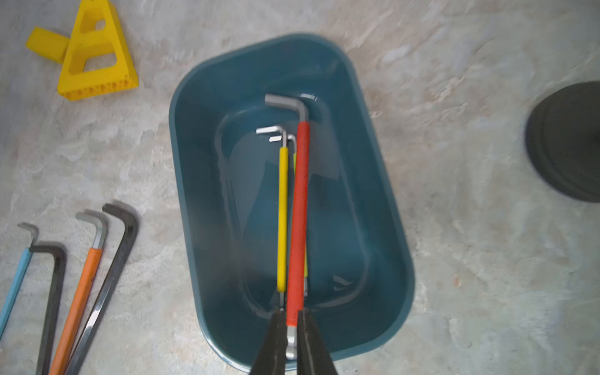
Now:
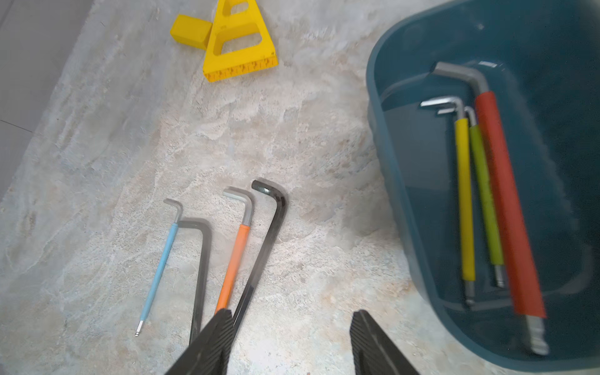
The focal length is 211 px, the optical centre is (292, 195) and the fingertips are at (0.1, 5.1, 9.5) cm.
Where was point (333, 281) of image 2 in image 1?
[176, 298]
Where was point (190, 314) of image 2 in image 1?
[40, 339]
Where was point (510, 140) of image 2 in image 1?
[324, 165]
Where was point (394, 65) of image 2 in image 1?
[225, 97]
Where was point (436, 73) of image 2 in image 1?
[269, 104]
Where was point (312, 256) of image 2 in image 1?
[159, 275]
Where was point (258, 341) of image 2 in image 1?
[106, 358]
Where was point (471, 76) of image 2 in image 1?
[295, 107]
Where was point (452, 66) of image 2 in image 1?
[278, 98]
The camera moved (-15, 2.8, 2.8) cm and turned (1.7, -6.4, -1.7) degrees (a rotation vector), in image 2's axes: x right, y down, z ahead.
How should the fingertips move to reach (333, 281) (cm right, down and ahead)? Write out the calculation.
Same point in image 1: (176, 298)
Lens distortion: small
Without the rotation = (176, 298) rotated by (-1.7, 6.4, 1.7) degrees = (201, 297)
Parallax in x = 201 - 333 = -132 px
Pixels from centre = 201 - 292 = -91 px
Depth = (focal length * move right - pixels from centre * move ahead) / parallax = (211 * (-15) - (-91) * 2.8) / (-132) = (-3165 - (-254.8)) / (-132) = -2910.2 / (-132) = 22.0 cm
Right of the camera ≈ 4.3 cm
Down from the camera ≈ 8.4 cm
From the fingertips = (right, down, depth) - fingertips = (4.3, 8.4, 22.0) - (0.1, 5.1, 9.5) = (4.2, 3.3, 12.5) cm
Is that point where the fingertips would close? no
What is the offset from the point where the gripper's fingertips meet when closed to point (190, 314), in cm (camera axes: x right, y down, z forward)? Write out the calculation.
Same point in image 1: (40, 339)
Lens distortion: small
Without the rotation = (40, 339) rotated by (-1.7, 6.4, 1.7) degrees = (83, 324)
Parallax in x = 83 - 190 = -107 px
Pixels from centre = 83 - 292 = -209 px
Depth = (focal length * move right - pixels from centre * move ahead) / parallax = (211 * (-15) - (-209) * 2.8) / (-107) = (-3165 - (-585.2)) / (-107) = -2579.8 / (-107) = 24.1 cm
Right of the camera ≈ -11.6 cm
Down from the camera ≈ 12.6 cm
From the fingertips = (right, down, depth) - fingertips = (-11.6, 12.6, 24.1) - (0.1, 5.1, 9.5) = (-11.7, 7.5, 14.6) cm
Is that point where the fingertips would close? no
